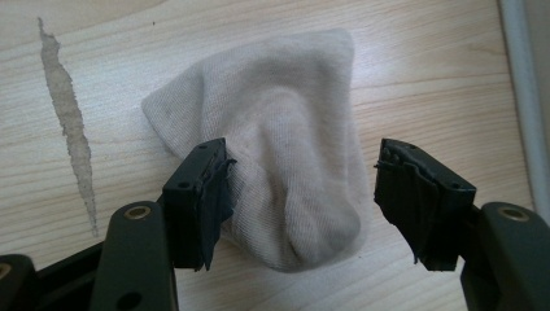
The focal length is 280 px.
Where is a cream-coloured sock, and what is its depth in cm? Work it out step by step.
Location: (279, 169)
Edges: (242, 46), (276, 269)
Apparent size = √((276 − 242)² + (269 − 46)²) = 226 px
Actual size ≈ 7.8 cm
Depth = focal length × actual size / apparent size = 280 × 7.8 / 226 = 9.7 cm
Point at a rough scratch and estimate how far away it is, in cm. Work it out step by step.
Location: (64, 110)
Edges: (41, 18), (95, 209)
Apparent size = √((95 − 41)² + (209 − 18)²) = 198 px
Actual size ≈ 8.2 cm
Depth = focal length × actual size / apparent size = 280 × 8.2 / 198 = 11.6 cm
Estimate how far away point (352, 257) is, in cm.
14.4
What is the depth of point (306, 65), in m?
0.099
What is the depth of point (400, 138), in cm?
14.8
